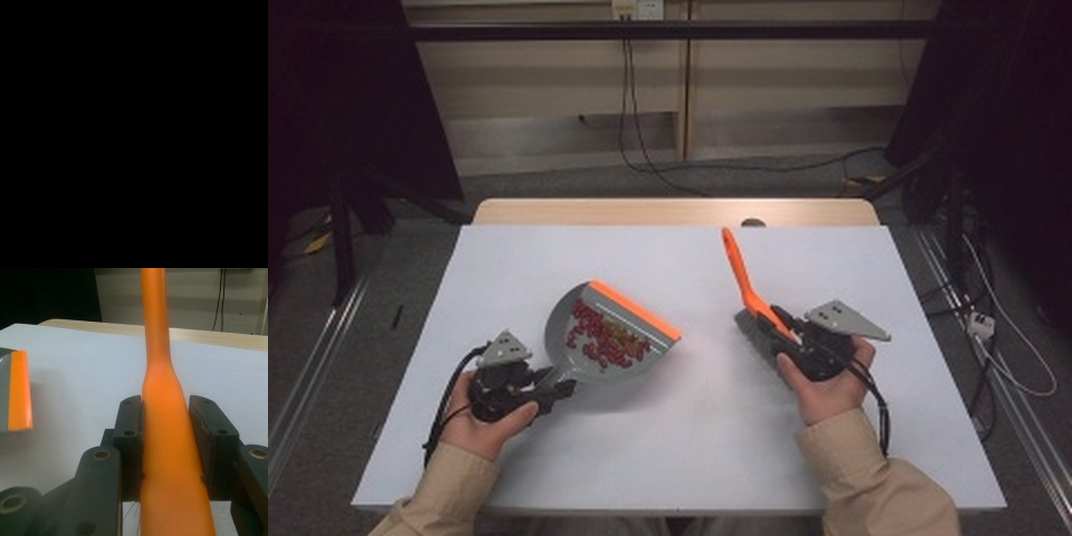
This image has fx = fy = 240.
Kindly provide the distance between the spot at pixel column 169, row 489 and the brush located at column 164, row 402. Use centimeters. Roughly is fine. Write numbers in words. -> Four centimetres
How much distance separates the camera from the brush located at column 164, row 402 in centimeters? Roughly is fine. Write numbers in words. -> Eleven centimetres
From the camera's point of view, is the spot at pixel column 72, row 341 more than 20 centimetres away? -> Yes
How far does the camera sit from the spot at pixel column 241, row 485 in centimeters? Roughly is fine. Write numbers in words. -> Seven centimetres
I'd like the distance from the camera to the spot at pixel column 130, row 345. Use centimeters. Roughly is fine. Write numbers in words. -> Thirty-nine centimetres
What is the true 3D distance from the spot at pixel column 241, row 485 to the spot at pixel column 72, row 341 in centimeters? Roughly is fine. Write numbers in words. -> Forty-two centimetres
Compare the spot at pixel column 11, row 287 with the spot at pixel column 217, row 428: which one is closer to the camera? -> The spot at pixel column 217, row 428
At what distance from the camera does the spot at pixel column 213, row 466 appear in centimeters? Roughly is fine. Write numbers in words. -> Eight centimetres
